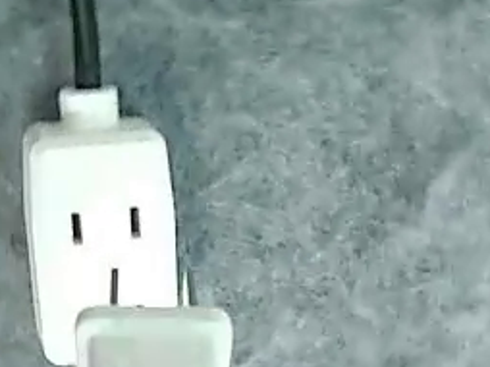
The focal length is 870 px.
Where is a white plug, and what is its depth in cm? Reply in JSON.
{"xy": [101, 201], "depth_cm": 19.6}
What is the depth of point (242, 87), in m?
0.209
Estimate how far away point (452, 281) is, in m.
0.238
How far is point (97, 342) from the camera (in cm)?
13.1
